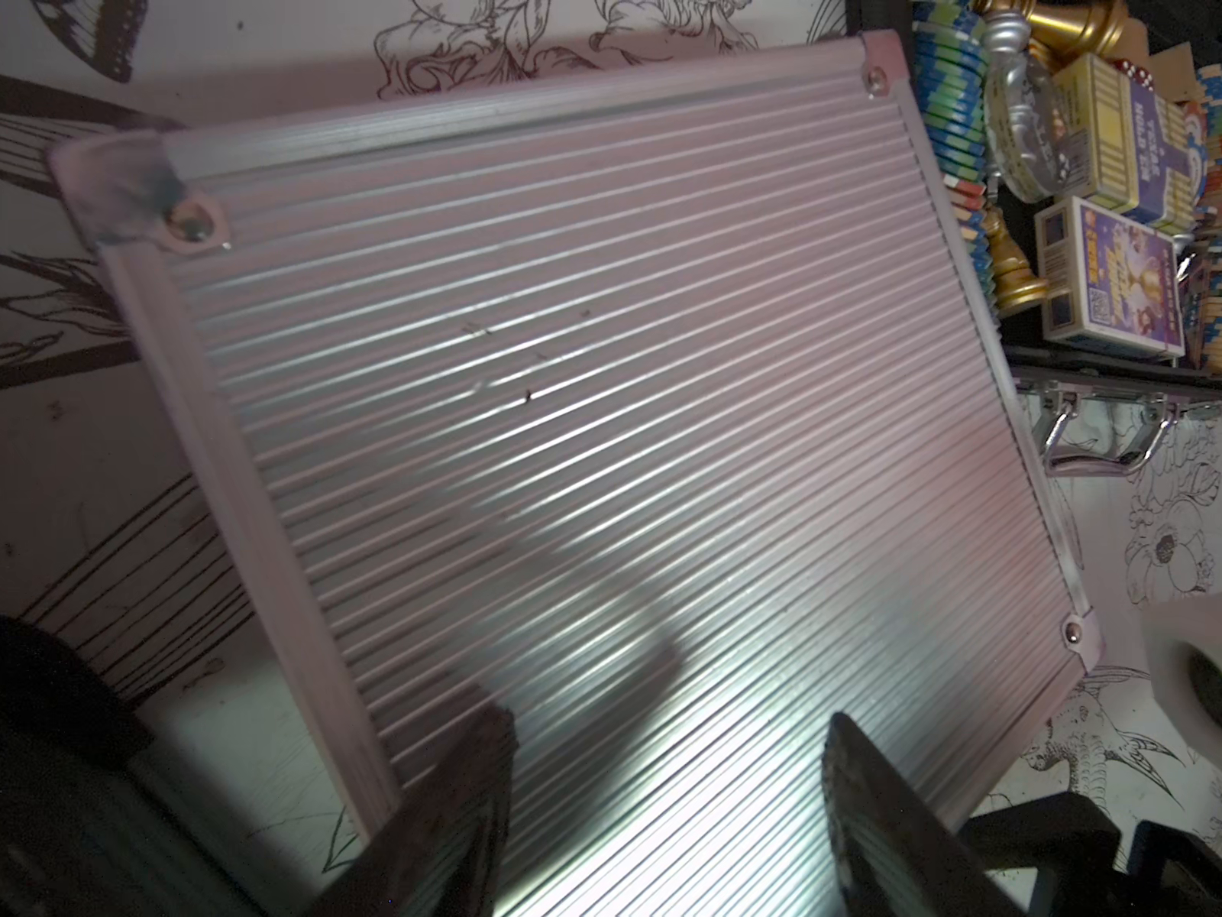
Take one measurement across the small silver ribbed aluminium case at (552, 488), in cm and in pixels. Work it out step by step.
True size: about 20.4 cm
Endpoints: (249, 592), (996, 338)
Size in the image = sqrt((996 - 249)^2 + (592 - 338)^2) = 789 px
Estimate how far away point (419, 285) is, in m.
0.101
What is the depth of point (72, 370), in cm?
12.2
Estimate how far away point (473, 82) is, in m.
0.167
